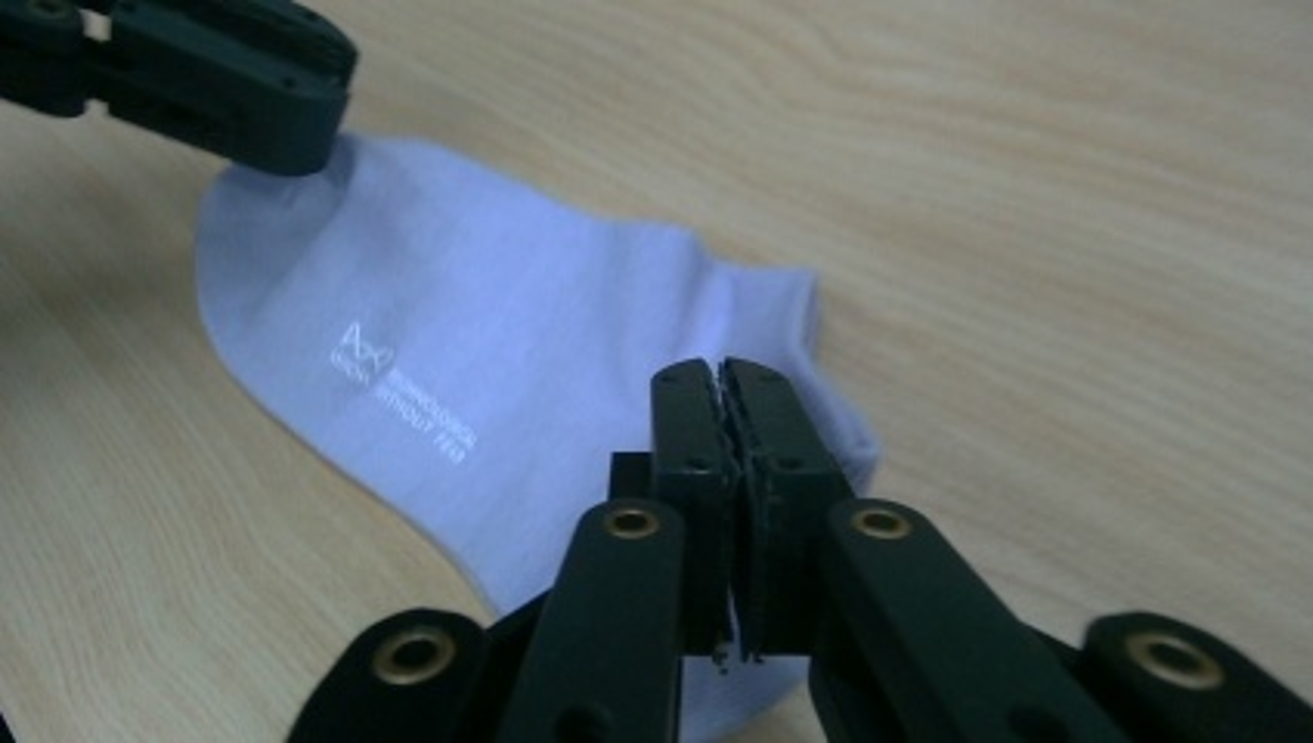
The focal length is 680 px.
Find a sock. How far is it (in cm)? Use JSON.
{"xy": [450, 320], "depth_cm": 16.1}
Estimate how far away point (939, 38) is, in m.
0.19
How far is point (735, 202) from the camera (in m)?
0.17
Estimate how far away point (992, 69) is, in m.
0.18
